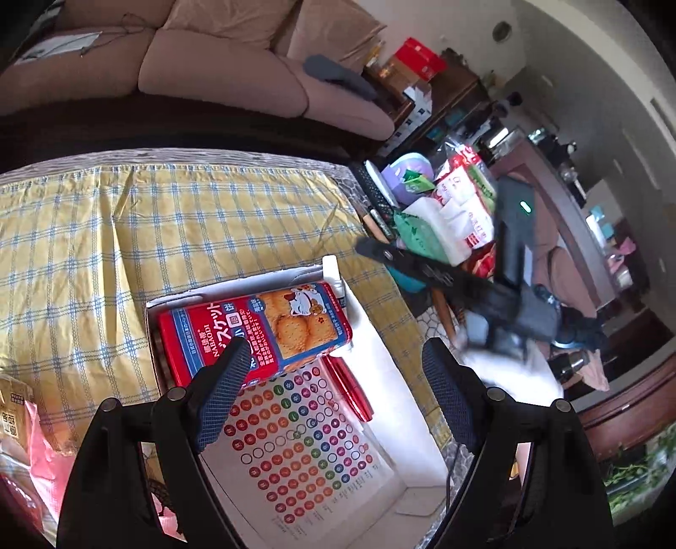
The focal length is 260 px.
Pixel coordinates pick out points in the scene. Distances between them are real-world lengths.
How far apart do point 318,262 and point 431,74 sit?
2090 mm

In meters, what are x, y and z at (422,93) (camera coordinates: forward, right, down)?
(1.602, 0.676, -1.398)

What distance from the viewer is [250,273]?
0.294 metres

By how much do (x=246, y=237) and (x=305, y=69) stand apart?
108.5 centimetres

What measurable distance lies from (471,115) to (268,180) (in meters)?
2.773

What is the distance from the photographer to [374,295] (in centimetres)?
40.4

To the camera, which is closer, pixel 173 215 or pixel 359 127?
pixel 173 215

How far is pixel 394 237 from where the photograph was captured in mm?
498

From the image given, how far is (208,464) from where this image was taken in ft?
0.516

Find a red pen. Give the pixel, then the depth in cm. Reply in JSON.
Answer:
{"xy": [349, 389], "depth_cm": 27.0}

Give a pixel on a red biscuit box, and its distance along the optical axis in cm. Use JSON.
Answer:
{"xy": [254, 334], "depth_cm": 18.1}

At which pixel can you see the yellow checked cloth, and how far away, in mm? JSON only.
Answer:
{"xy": [127, 232], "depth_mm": 212}

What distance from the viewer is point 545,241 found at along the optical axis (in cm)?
131.7

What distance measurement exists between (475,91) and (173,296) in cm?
267.9

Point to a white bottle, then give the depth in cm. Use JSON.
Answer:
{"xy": [334, 275], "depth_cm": 27.2}

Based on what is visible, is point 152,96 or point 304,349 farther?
point 152,96

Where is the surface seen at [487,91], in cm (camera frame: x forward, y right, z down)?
(204.5, 172.0, -205.2)

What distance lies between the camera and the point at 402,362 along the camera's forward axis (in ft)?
1.205

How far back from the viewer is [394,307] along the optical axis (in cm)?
41.8

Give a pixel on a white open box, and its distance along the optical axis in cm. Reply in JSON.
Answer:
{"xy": [394, 408], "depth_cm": 25.4}

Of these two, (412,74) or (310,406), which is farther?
(412,74)

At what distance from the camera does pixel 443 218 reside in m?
0.530

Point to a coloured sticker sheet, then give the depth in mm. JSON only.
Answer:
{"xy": [296, 444], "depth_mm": 212}
